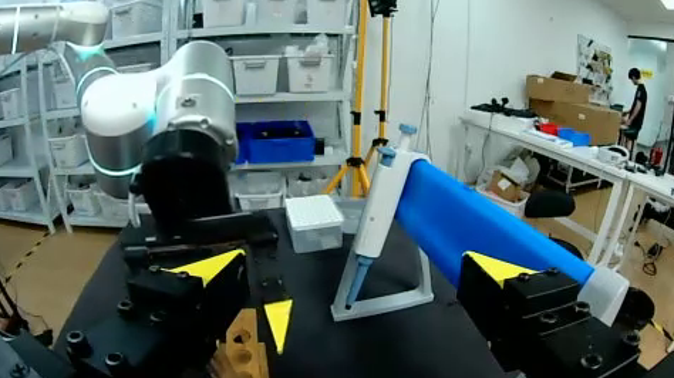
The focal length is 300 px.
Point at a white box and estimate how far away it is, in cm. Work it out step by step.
Position in the image: (313, 220)
Opposite edges: (289, 226), (343, 219)
Size in the image = sqrt((343 - 289)^2 + (226 - 219)^2) = 54 px
Real size: about 10.6 cm
Depth = focal length * real size / size in the image = 300 * 10.6 / 54 = 58.9 cm
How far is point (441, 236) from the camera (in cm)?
23.0
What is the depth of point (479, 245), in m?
0.19
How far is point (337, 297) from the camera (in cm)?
40.0
